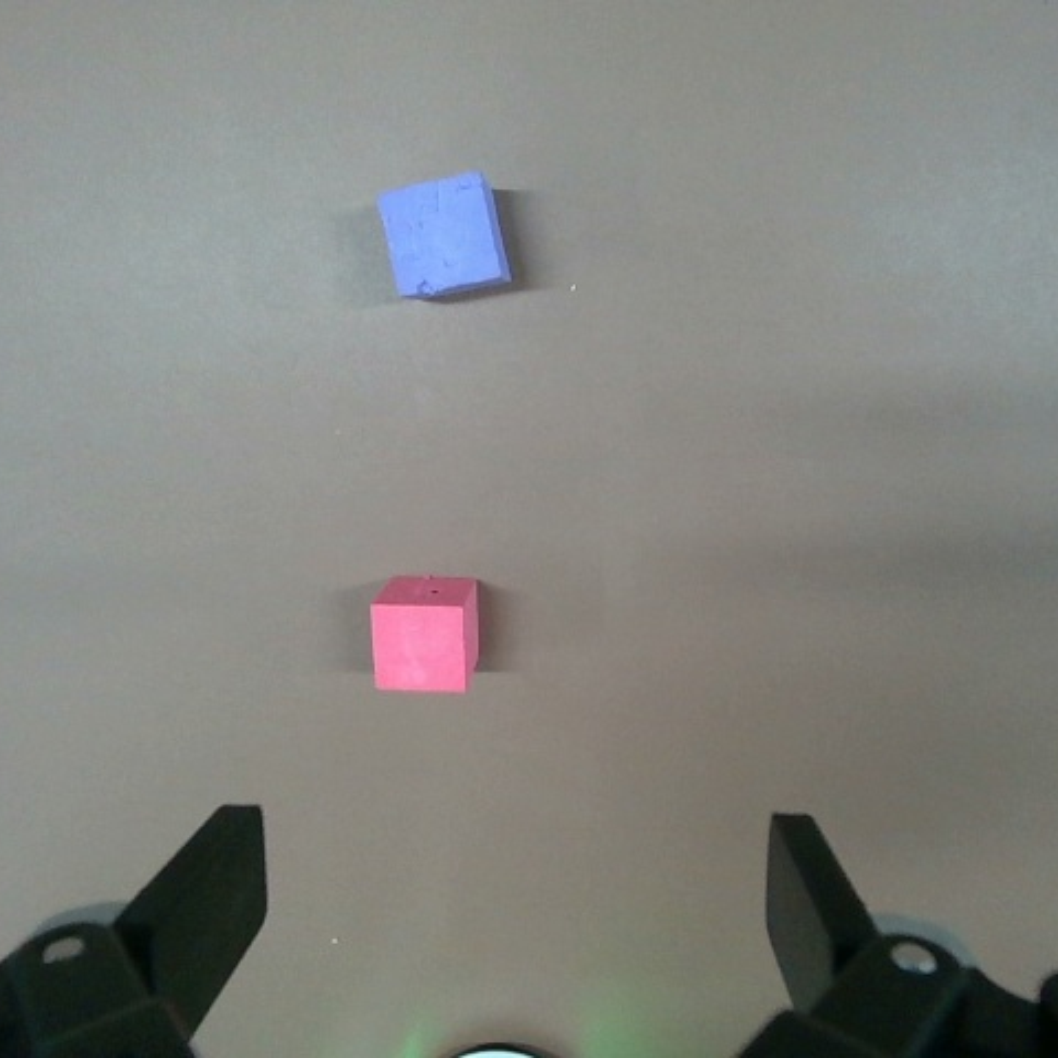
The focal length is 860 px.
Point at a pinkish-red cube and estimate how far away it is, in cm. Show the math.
Location: (426, 638)
Endpoints: (425, 576), (425, 691)
Span in the image = 691 − 576 = 115 px
Physical span ≈ 7.8 cm
Distance from the camera = focal length × physical span / span in the image = 860 × 7.8 / 115 = 58.3 cm
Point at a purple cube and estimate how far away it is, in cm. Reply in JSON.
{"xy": [444, 236], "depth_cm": 48.9}
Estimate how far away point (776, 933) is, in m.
0.146
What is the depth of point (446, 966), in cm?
67.6
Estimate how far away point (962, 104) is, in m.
0.514
